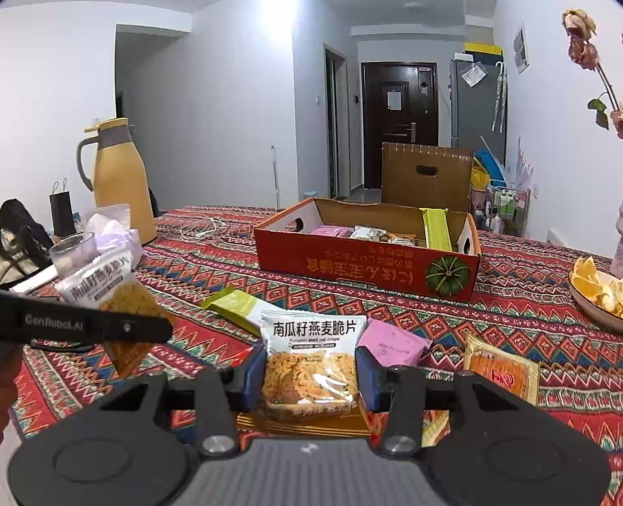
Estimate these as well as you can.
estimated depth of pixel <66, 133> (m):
1.9
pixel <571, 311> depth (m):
0.3
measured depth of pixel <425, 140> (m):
4.3
